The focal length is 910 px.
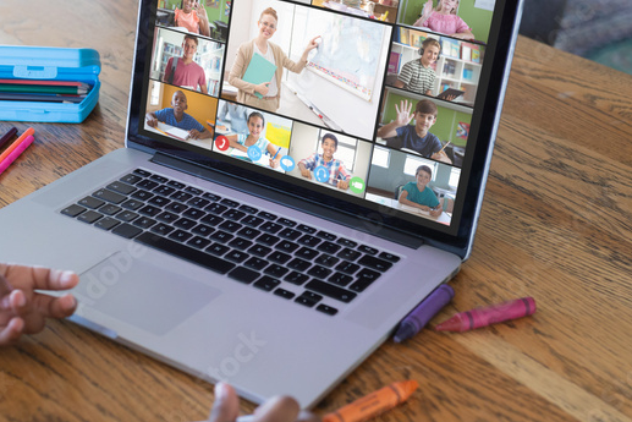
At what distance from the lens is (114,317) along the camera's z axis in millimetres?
763

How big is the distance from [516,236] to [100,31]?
0.73m

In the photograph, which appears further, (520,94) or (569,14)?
(569,14)

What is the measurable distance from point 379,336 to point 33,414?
284mm

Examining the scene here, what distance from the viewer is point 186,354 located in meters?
0.73

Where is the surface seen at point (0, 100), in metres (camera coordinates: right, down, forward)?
(-0.39, -0.14, 1.10)

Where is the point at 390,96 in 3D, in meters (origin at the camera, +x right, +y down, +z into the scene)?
(0.07, -0.11, 0.86)

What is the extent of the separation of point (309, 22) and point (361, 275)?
25cm

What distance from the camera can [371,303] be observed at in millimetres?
792

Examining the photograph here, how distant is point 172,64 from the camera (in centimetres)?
97

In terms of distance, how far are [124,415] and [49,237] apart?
0.82 ft

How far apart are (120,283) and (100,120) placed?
0.37 metres

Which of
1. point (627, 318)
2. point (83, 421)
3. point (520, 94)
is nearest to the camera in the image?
point (83, 421)

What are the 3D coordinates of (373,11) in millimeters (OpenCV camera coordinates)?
(52, -185, 858)

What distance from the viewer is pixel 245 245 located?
0.86 m

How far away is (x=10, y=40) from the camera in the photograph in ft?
4.25

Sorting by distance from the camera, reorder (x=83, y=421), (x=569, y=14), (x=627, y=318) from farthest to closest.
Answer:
(x=569, y=14) > (x=627, y=318) > (x=83, y=421)

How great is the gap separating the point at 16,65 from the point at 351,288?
21.8 inches

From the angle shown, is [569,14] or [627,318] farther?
[569,14]

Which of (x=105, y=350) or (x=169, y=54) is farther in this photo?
(x=169, y=54)

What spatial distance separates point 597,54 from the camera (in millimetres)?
3193

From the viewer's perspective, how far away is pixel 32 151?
1.04 m

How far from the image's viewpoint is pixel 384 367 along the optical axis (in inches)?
29.4
